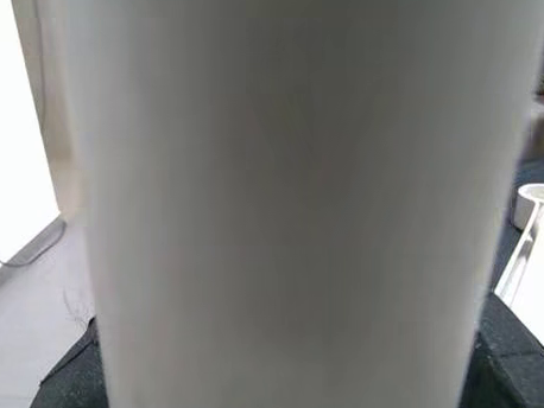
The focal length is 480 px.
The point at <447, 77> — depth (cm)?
4.4 centimeters
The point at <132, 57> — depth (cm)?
4.4 centimeters
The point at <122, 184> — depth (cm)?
5.0 centimeters
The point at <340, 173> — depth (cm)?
4.5 centimeters
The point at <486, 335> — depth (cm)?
7.1 centimeters
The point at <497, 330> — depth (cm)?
7.2 centimeters
